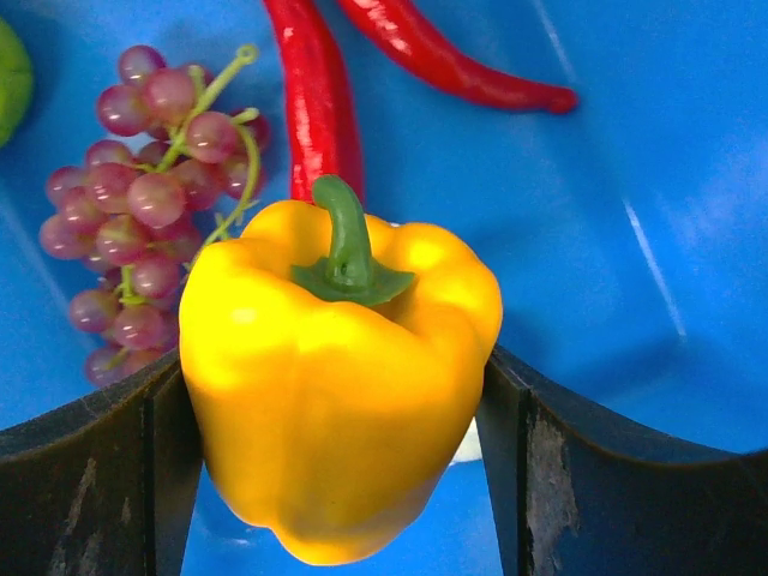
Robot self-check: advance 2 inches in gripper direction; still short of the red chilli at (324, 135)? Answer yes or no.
Yes
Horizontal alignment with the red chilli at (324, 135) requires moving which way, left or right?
Left
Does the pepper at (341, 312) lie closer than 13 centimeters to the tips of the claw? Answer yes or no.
Yes
